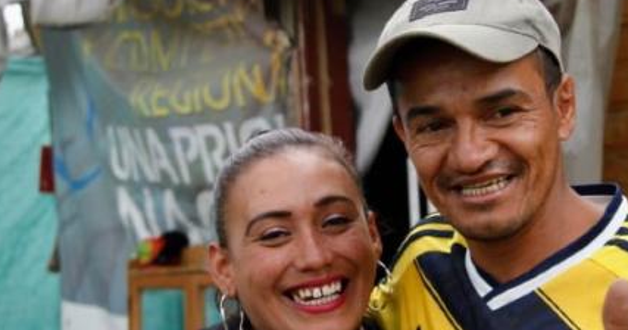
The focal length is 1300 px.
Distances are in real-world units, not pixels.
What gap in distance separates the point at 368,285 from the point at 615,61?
2.89 m

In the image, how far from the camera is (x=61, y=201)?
7362 mm

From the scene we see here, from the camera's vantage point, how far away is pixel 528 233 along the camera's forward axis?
2.03m

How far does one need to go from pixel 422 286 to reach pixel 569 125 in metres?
0.37

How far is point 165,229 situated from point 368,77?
4.48 m

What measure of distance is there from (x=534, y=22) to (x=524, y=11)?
0.03 metres

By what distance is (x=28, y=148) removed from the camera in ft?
26.2

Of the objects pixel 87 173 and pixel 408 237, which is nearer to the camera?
pixel 408 237

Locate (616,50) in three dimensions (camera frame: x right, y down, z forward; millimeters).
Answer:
(1163, -439, 4899)

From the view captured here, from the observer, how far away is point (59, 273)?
7680mm

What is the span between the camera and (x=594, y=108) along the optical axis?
4.59 meters

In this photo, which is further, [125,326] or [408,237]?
[125,326]

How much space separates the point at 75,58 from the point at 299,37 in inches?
70.9

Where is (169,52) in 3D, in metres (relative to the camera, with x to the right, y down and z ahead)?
(-0.69, -0.54, 6.37)

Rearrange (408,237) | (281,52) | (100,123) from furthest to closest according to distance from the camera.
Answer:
1. (100,123)
2. (281,52)
3. (408,237)

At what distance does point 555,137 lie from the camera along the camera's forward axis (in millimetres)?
2053

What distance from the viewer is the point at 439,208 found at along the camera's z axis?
2.05m

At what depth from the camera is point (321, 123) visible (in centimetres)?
567

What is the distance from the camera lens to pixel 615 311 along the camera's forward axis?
1.60 metres

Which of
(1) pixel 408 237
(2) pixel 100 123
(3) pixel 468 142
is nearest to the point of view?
(3) pixel 468 142

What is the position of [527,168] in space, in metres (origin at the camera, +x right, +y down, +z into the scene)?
(0.33, 0.01, 1.99)

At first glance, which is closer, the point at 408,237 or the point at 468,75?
the point at 468,75

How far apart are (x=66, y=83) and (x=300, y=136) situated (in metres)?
5.01
